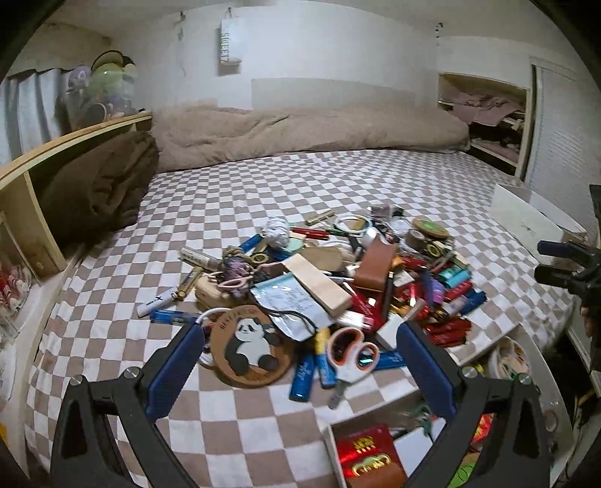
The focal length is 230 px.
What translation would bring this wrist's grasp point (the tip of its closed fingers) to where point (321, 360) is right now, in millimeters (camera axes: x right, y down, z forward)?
(27, 83, 113)

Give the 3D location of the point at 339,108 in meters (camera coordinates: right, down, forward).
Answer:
(0.252, -0.912, 1.183)

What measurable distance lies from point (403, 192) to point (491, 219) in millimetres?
319

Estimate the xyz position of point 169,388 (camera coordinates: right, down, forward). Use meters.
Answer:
(-0.050, 0.051, 0.070)

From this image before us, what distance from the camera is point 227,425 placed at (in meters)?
0.18

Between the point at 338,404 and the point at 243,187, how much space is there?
2.183ft

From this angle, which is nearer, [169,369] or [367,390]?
[169,369]

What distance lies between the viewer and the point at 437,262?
0.37m

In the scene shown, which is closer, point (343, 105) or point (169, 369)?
point (169, 369)

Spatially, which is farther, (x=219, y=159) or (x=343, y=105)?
(x=343, y=105)

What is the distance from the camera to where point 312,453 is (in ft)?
0.53

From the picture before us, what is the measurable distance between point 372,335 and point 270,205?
45.1 centimetres

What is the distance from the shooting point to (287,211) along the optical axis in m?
0.58

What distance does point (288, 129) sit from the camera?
994mm

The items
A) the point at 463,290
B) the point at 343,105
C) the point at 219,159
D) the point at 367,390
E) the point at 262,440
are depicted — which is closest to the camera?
the point at 262,440

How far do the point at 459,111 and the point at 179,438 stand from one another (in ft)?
6.59

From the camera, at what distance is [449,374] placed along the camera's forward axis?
62 mm

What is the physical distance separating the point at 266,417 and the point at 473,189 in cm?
102.8

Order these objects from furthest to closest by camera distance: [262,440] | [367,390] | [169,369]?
[367,390], [262,440], [169,369]

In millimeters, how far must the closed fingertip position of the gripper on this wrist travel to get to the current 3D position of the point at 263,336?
143

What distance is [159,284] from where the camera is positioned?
1.154 feet

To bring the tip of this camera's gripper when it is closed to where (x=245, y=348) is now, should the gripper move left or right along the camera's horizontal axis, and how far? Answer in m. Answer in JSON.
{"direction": "left", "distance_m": 0.060}

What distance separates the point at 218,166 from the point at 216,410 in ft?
3.14

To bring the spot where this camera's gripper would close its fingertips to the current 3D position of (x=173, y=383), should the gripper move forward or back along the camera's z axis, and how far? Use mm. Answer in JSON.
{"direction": "back", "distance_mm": 58}

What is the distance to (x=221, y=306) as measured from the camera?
295mm

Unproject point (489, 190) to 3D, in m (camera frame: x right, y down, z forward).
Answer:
(0.846, -0.296, 0.726)

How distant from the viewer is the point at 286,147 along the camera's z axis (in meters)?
1.00
